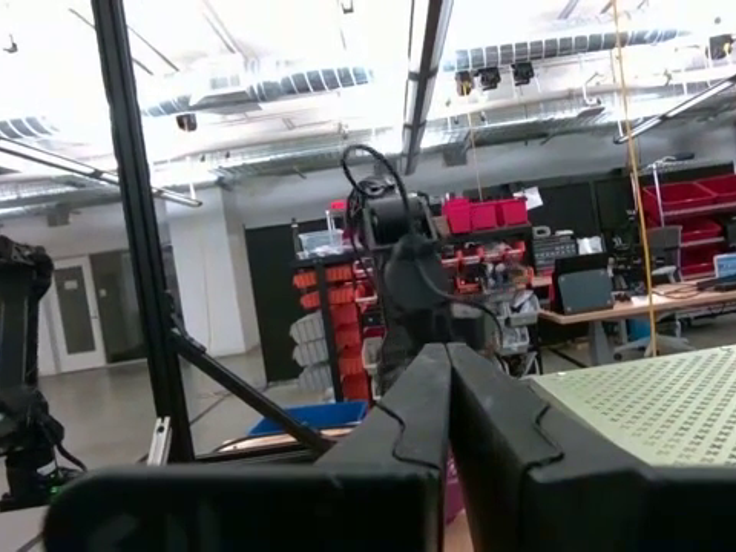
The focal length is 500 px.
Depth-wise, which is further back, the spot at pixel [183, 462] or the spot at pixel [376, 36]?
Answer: spot at pixel [376, 36]
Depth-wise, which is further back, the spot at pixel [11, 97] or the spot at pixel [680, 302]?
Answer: spot at pixel [11, 97]
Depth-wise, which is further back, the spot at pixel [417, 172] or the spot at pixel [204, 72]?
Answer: spot at pixel [417, 172]
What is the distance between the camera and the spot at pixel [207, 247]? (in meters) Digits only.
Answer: 5.51
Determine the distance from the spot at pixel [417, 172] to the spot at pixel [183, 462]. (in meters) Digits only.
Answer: 4.63
